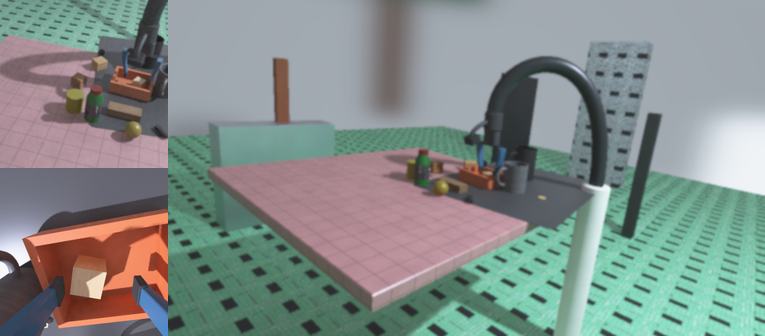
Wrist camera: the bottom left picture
Seen from the camera, the mug at [5, 294] lies at a depth of 4.4in.
In camera coordinates, the block at [88, 276] has a depth of 4.3in.
The distance separating the mug at [5, 294] and the tray at [122, 260] is roughly 4.6in.
The spot at [131, 331] appears at a camera distance of 6.8in.
The scene depth at the spot at [84, 239] is 5.1in.
In this image, the depth of the tray at [122, 260] is roughly 5.2in.
Looking through the camera, the spot at [49, 320] is about 7.1in away.
The estimated depth of the spot at [62, 217] from the camera is 5.1in.
